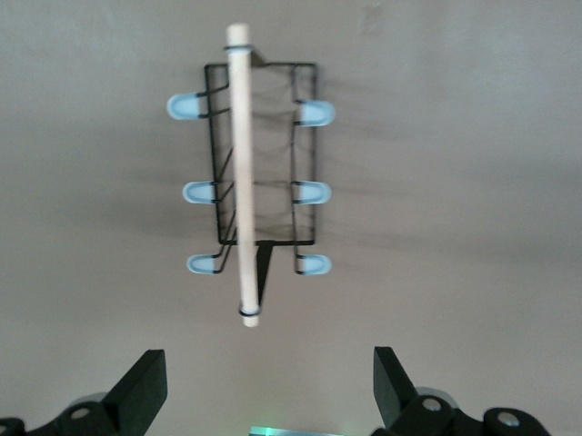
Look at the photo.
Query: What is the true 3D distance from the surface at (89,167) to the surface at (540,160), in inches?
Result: About 22.7 inches, straight-line.
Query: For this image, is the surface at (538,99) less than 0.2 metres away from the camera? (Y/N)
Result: N.
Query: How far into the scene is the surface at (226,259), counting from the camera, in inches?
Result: That's 19.6 inches.
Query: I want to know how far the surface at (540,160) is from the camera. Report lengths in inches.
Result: Roughly 17.3 inches from the viewpoint.
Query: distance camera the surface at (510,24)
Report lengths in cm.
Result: The depth is 38.8 centimetres.
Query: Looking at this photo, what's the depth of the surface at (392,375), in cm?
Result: It's about 12.3 centimetres away.
